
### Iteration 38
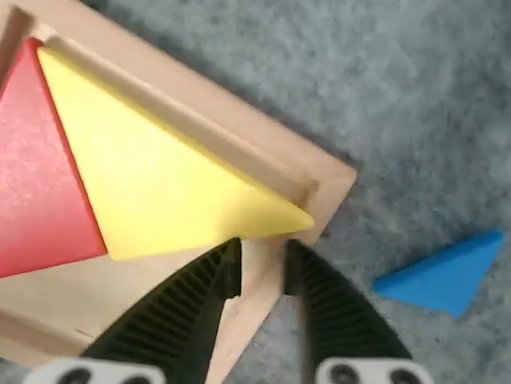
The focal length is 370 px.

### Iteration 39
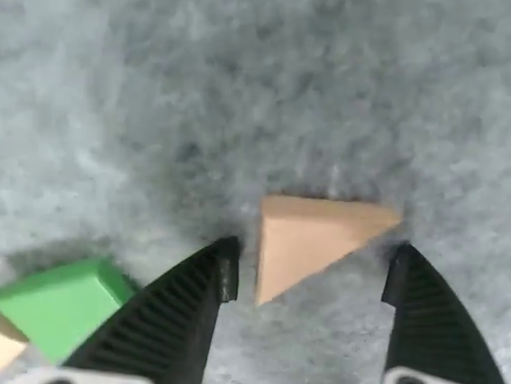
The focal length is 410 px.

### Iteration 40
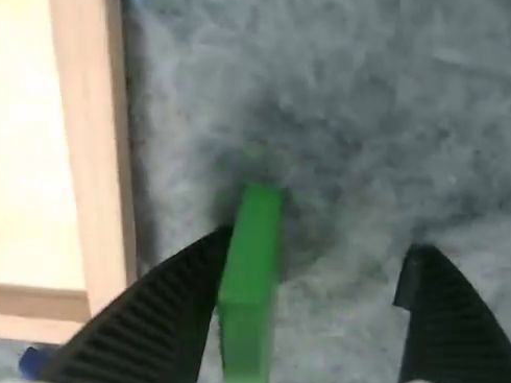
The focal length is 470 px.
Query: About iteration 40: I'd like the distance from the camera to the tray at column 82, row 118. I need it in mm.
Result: ~92 millimeters.
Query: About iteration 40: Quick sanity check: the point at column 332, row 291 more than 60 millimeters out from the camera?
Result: Yes.
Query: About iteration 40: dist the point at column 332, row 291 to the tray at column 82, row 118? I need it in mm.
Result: ~76 millimeters.
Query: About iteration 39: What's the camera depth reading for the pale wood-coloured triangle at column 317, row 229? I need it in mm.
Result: ~104 millimeters.
